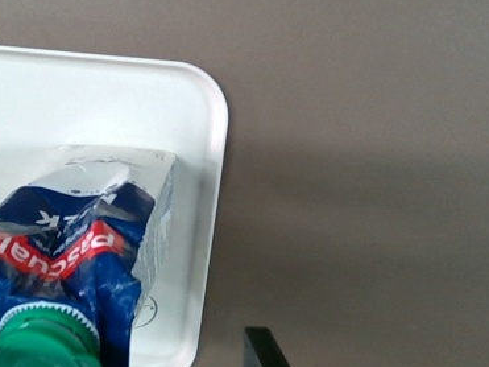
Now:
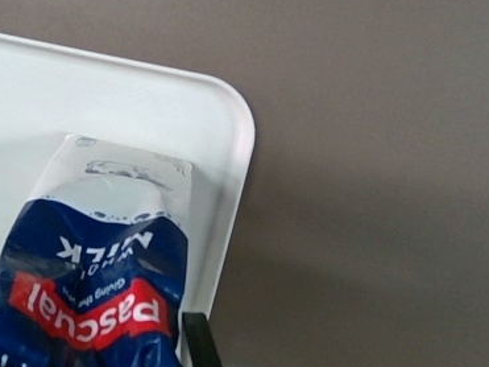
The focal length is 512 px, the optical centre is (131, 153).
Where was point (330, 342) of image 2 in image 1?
[322, 302]
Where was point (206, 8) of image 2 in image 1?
[170, 0]
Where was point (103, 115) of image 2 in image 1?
[85, 110]
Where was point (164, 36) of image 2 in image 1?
[133, 30]
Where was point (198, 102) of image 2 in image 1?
[172, 88]
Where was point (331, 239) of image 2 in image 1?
[312, 204]
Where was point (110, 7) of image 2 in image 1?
[80, 8]
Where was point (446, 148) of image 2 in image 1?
[409, 107]
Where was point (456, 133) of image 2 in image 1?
[418, 92]
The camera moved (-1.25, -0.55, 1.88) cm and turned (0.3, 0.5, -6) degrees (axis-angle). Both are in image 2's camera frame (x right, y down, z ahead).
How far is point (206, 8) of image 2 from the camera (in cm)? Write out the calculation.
Match in image 1: (170, 0)
Lens distortion: small
Without the rotation = (170, 0) rotated by (-0.3, -0.5, 6) degrees = (181, 8)
Shift in x = 181 - 206 = -25 px
Pixels from centre = 181 - 131 = 50 px
Depth = (focal length * move right - pixels from centre * move ahead) / shift = (512 * (-1.25) - 50 * 1.88) / (-25) = (-640 - 94) / (-25) = -734 / (-25) = 29.4 cm
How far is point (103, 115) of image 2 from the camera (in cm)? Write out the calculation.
Match in image 1: (85, 110)
Lens distortion: small
Without the rotation = (85, 110) rotated by (-0.3, -0.5, 6) degrees = (85, 108)
Shift in x = 85 - 103 = -18 px
Pixels from centre = 85 - 131 = -46 px
Depth = (focal length * move right - pixels from centre * move ahead) / shift = (512 * (-1.25) - (-46) * 1.88) / (-18) = (-640 - (-86.48)) / (-18) = -553.52 / (-18) = 30.8 cm
